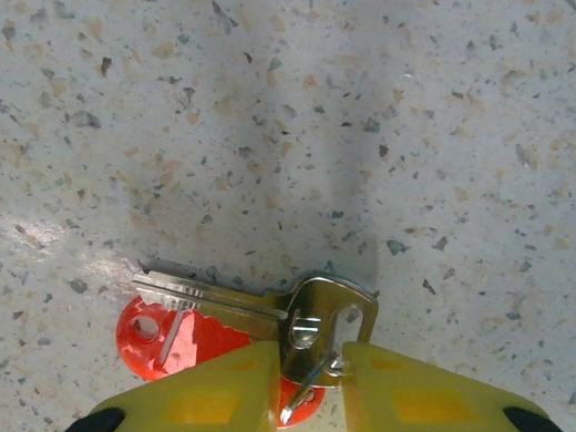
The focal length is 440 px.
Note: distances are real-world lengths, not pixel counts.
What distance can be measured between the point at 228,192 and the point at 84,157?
0.031 m

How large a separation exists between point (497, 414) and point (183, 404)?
0.049m

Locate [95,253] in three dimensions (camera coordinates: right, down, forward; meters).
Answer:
(-0.042, 0.008, 0.096)

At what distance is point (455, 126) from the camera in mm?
88

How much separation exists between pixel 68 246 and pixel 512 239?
3.82 inches

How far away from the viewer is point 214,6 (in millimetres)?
85

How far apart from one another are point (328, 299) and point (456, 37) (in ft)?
0.199

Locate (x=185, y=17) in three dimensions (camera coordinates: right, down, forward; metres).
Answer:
(-0.020, -0.040, 0.086)

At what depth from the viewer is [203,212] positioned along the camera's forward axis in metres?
0.094

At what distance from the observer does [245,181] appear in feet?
0.302

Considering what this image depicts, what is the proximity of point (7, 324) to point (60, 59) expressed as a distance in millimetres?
60

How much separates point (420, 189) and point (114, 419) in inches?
2.71

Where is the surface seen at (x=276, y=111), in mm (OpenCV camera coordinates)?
(-2, -22, 89)

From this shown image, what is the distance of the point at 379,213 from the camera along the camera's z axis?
9.2 centimetres

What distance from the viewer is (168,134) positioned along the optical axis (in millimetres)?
91

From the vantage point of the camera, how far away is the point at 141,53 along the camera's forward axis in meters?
0.087

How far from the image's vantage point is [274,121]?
0.089 m

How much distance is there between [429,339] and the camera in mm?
98
